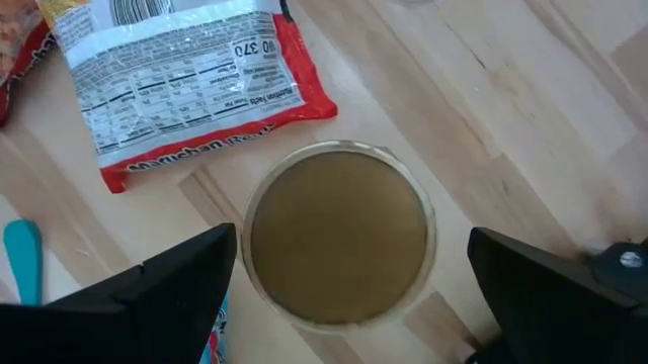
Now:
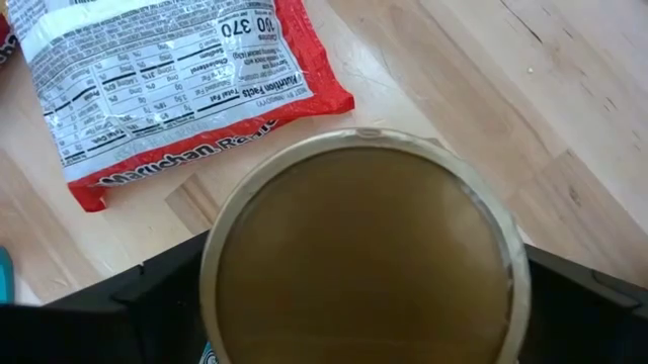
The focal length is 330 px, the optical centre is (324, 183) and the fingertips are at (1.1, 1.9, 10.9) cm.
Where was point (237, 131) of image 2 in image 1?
[243, 131]
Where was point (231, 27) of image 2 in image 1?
[242, 49]
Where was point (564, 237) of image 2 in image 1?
[496, 220]
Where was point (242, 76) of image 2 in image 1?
[250, 87]
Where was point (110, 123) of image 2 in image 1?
[142, 121]
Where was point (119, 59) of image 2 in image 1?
[153, 70]
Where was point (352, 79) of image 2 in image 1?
[336, 90]
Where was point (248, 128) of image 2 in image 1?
[252, 129]
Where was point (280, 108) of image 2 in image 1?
[279, 114]
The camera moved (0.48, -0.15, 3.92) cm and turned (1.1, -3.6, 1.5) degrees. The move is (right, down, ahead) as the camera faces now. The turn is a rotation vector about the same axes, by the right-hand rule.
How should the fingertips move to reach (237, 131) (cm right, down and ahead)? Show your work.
In image 1: (243, 131)
Lens distortion: small
Without the rotation = (243, 131) rotated by (-1.1, 3.6, -1.5) degrees = (264, 140)
Shift in x = 264 − 237 = 27 px
Pixels from centre = 264 − 324 = -60 px
Depth = (focal length × move right − pixels from centre × move ahead) / shift = (330 × 0.48 − (-60) × 3.92) / 27 = (158.4 − (-235.2)) / 27 = 393.6 / 27 = 14.6 cm
Right of the camera = (x − centre x) × depth / focal length = (237 − 324) × 14.6 / 330 = -3.8 cm
Down from the camera = (y − centre y) × depth / focal length = (131 − 183) × 14.6 / 330 = -2.3 cm
Offset = (right, down, depth) − fingertips = (-3.8, -2.3, 14.6) − (1.1, 1.9, 10.9) = (-4.9, -4.2, 3.7) cm
If I closed now, would that point be between the fingertips? no
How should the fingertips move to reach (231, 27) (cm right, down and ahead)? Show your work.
In image 1: (242, 49)
Lens distortion: small
Without the rotation = (242, 49) rotated by (-1.1, 3.6, -1.5) degrees = (261, 60)
Shift in y = 60 − 27 = 33 px
Pixels from centre = 60 − 183 = -123 px
Depth = (focal length × move down − pixels from centre × move ahead) / shift = (330 × (-0.15) − (-123) × 3.92) / 33 = (-49.5 − (-482.16)) / 33 = 432.66 / 33 = 13.1 cm
Right of the camera = (x − centre x) × depth / focal length = (231 − 324) × 13.1 / 330 = -3.7 cm
Down from the camera = (y − centre y) × depth / focal length = (27 − 183) × 13.1 / 330 = -6.2 cm
Offset = (right, down, depth) − fingertips = (-3.7, -6.2, 13.1) − (1.1, 1.9, 10.9) = (-4.8, -8.1, 2.2) cm
If I closed now, would that point be between the fingertips? no
